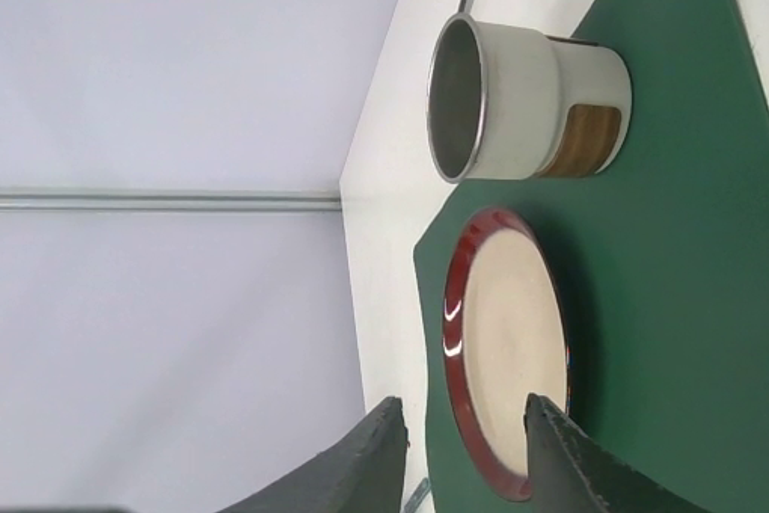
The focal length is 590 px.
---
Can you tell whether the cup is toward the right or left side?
Right.

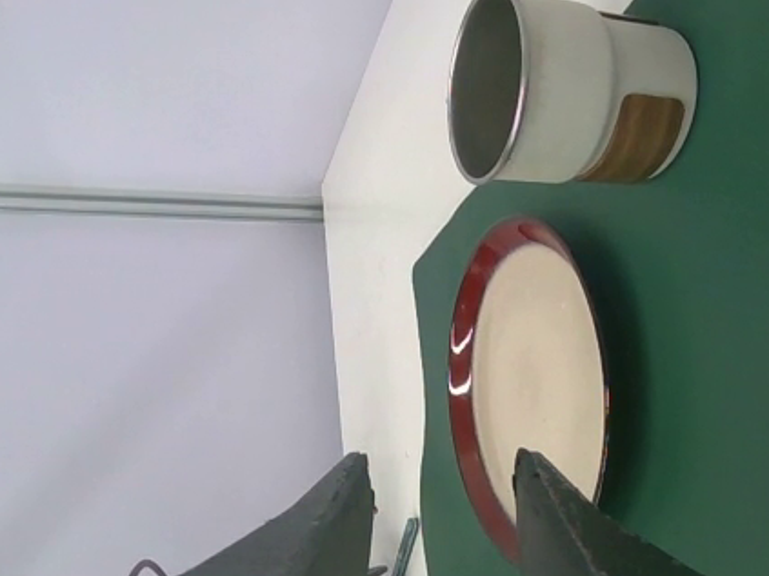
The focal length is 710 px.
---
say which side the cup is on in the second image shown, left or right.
Right.

